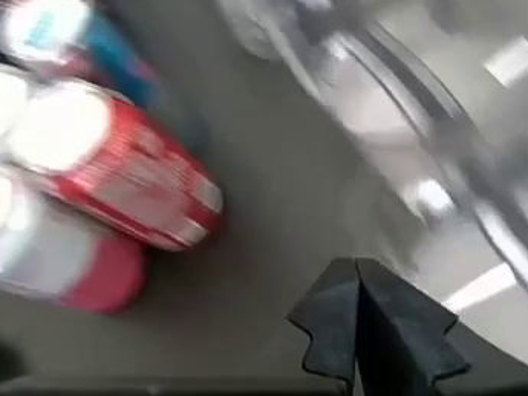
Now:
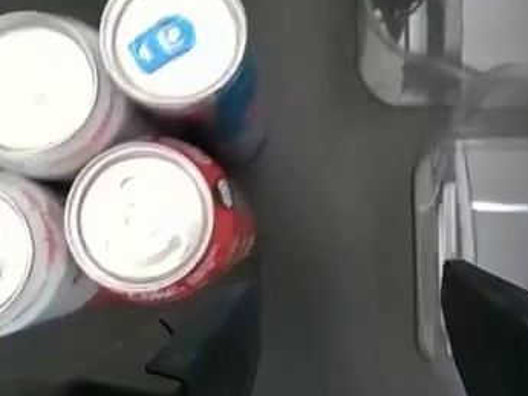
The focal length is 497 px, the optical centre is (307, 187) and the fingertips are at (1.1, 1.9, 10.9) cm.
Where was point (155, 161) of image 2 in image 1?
[53, 94]
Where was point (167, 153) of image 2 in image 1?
[59, 87]
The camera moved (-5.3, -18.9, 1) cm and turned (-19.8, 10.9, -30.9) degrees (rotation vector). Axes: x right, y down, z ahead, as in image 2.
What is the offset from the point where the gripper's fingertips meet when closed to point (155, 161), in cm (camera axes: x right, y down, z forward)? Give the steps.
In image 1: (53, 94)
Lens distortion: small
Corrected for the turn = (53, 94) rotated by (19.8, -10.9, 30.9) degrees = (26, -324)
Parallax in y = -324 - 161 = -485 px
Pixels from centre = -324 - 187 = -511 px
Depth = (focal length × move down - pixels from centre × move ahead) / parallax = (497 × (-18.9) - (-511) × 1) / (-485) = (-9393.3 - (-511)) / (-485) = -8882.3 / (-485) = 18.3 cm
Right of the camera = (x - centre x) × depth / focal length = (155 - 307) × 18.3 / 497 = -5.6 cm
Down from the camera = (y - centre y) × depth / focal length = (161 - 187) × 18.3 / 497 = -1.0 cm
From the fingertips = (right, down, depth) - fingertips = (-5.6, -1.0, 18.3) - (1.1, 1.9, 10.9) = (-6.7, -2.9, 7.4) cm
Is that point where the fingertips would close? no
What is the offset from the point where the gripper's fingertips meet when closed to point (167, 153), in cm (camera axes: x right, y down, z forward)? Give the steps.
In image 1: (59, 87)
Lens distortion: small
Corrected for the turn = (59, 87) rotated by (19.8, -10.9, 30.9) degrees = (37, -328)
Parallax in y = -328 - 153 = -481 px
Pixels from centre = -328 - 187 = -515 px
Depth = (focal length × move down - pixels from centre × move ahead) / parallax = (497 × (-18.9) - (-515) × 1) / (-481) = (-9393.3 - (-515)) / (-481) = -8878.3 / (-481) = 18.5 cm
Right of the camera = (x - centre x) × depth / focal length = (167 - 307) × 18.5 / 497 = -5.2 cm
Down from the camera = (y - centre y) × depth / focal length = (153 - 187) × 18.5 / 497 = -1.3 cm
From the fingertips = (right, down, depth) - fingertips = (-5.2, -1.3, 18.5) - (1.1, 1.9, 10.9) = (-6.3, -3.2, 7.6) cm
Is that point where the fingertips would close? no
